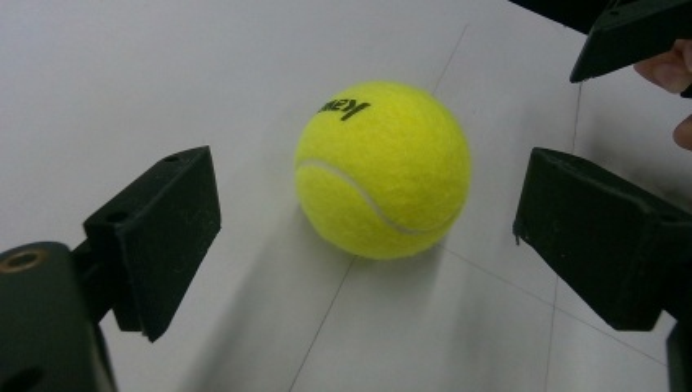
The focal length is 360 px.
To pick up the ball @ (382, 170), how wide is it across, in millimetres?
60 millimetres or so.
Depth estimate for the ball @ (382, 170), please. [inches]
Roughly 4.2 inches.
